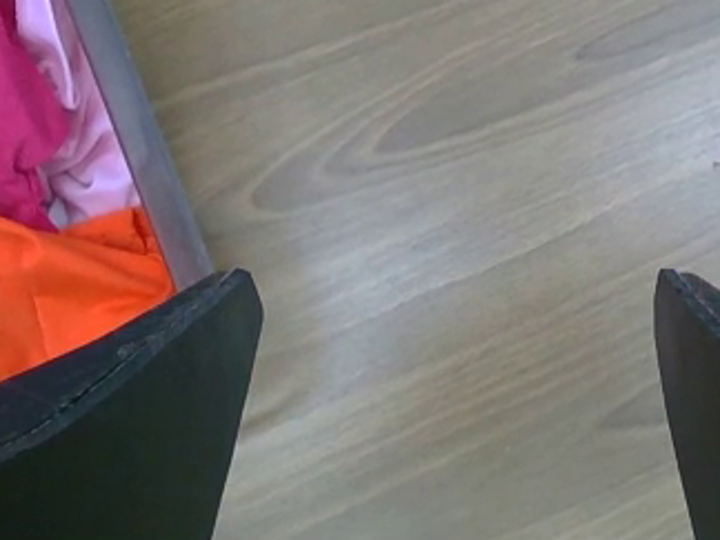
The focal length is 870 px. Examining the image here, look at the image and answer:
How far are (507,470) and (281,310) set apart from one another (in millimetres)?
115

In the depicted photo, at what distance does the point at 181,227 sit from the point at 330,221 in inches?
3.61

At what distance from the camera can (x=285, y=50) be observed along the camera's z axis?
37.7 centimetres

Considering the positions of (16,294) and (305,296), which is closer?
(16,294)

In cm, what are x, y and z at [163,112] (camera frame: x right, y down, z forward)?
(-8.3, -6.8, 38.2)

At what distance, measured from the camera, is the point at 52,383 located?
0.334 ft

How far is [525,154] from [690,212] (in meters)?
0.075

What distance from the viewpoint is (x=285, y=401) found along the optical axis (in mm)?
372

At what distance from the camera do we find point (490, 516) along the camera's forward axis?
361 mm

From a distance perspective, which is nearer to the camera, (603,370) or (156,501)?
(156,501)

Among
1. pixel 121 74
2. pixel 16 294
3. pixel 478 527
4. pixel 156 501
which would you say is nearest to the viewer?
pixel 156 501

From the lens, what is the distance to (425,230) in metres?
0.368

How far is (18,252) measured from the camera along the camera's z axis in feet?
1.087

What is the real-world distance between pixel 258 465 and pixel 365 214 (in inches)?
4.38

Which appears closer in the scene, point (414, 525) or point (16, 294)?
point (16, 294)

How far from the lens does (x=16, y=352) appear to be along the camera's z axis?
13.46 inches

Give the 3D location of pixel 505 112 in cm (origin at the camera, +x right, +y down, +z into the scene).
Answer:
(6.3, -6.8, 36.6)

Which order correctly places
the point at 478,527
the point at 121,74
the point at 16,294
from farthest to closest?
1. the point at 478,527
2. the point at 16,294
3. the point at 121,74

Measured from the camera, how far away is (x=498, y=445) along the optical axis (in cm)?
36.1

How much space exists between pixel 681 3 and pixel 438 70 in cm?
11.1

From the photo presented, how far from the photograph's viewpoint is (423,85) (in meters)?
0.370

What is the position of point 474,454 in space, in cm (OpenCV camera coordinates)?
(4.8, 7.5, 36.2)

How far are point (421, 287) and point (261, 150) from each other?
0.090 meters
